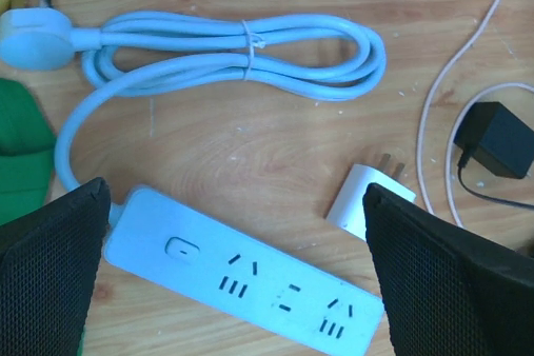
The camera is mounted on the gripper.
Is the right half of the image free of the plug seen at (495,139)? no
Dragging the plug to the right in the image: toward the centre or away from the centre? away from the centre
